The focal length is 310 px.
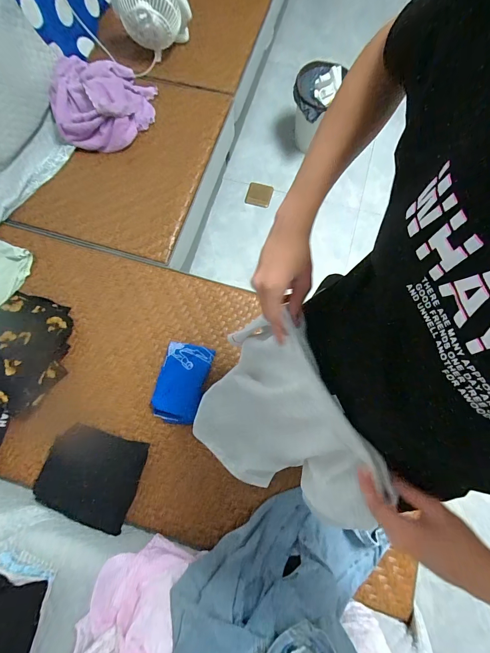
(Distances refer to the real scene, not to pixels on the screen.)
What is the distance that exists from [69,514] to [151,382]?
35.3cm

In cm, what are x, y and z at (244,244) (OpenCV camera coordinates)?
(-0.1, -36.2, 137.0)

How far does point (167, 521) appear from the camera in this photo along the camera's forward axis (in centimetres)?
77.9

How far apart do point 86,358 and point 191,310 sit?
0.323 meters

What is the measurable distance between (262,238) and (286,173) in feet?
1.208

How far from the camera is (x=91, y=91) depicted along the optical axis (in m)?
0.940

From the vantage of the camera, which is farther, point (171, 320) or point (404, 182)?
point (171, 320)

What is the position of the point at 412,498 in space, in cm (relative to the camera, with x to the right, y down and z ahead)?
(18.6, 19.1, 34.5)

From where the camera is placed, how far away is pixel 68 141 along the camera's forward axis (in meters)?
1.009

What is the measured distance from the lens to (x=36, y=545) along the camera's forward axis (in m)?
0.648

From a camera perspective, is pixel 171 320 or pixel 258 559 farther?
pixel 171 320

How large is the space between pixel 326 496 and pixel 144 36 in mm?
1407

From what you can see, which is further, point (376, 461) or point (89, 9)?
point (89, 9)

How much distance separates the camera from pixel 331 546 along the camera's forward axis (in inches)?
28.85

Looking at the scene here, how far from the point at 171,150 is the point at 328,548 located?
1.253 meters

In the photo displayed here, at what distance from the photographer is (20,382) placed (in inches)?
32.39

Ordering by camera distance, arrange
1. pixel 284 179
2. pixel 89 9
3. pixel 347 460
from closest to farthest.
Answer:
1. pixel 347 460
2. pixel 89 9
3. pixel 284 179

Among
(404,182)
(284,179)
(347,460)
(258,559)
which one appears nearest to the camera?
(404,182)

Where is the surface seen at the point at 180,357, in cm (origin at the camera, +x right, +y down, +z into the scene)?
(-17.6, 8.4, 85.0)

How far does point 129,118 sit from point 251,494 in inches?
46.57

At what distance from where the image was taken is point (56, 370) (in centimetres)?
85.2

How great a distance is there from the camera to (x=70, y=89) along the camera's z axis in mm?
995

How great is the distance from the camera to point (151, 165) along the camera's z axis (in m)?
1.038
